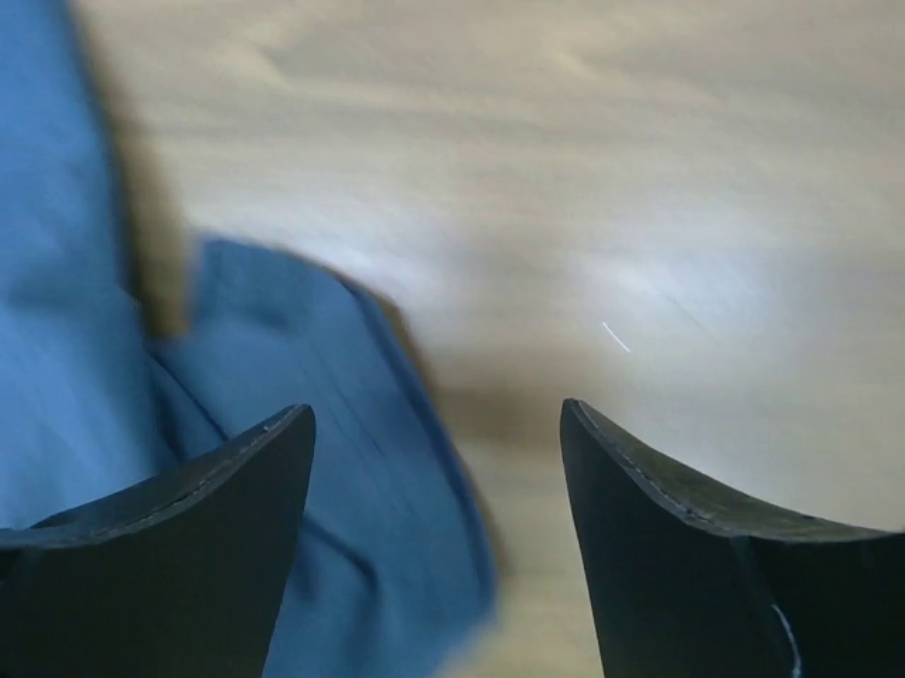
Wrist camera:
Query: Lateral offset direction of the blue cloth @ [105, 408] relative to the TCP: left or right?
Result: Left.
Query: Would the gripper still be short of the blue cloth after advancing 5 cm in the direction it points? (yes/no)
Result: No.
